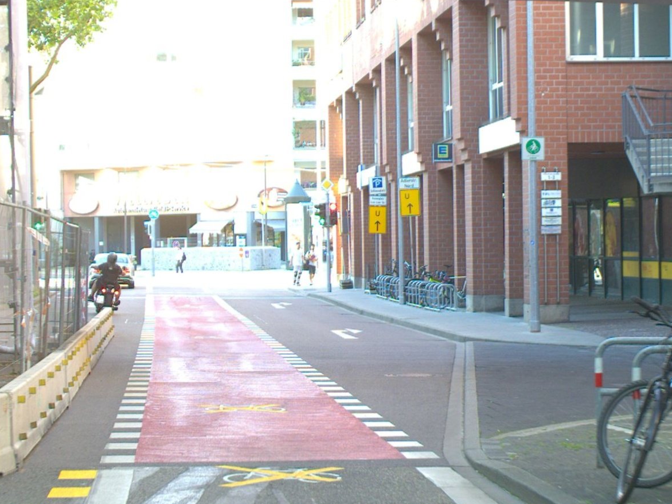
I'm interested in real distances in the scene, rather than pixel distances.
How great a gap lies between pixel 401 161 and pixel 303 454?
155ft

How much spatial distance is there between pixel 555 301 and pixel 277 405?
16.3 metres

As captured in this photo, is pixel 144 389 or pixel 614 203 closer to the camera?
pixel 144 389

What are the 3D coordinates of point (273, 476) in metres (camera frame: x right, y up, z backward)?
(-0.44, -1.57, -13.78)

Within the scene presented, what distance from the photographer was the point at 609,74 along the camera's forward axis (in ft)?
130

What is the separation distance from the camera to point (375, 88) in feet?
234

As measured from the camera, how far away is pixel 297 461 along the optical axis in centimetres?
1491

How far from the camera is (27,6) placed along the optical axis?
2756cm

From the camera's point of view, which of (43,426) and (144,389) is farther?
(144,389)

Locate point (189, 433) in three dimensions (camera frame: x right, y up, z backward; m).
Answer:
(-1.29, -1.58, -17.21)

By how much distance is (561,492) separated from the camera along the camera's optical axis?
1226 centimetres

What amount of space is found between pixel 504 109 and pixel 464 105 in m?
7.53

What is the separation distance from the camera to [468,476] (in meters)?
13.9

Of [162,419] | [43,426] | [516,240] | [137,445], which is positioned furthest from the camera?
[516,240]

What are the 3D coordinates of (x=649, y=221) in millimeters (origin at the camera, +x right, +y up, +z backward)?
(7760, 746, -48711)

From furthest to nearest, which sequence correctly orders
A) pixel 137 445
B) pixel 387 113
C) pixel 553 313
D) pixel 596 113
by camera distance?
pixel 387 113, pixel 596 113, pixel 553 313, pixel 137 445

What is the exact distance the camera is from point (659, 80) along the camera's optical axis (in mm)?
39736

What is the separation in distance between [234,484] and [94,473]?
1286mm

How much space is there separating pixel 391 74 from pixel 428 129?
4429mm

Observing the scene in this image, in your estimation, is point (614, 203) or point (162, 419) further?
point (614, 203)

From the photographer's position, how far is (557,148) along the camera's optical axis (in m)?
35.8

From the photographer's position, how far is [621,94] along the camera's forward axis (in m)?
39.7

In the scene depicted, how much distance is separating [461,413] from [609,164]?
94.4 feet
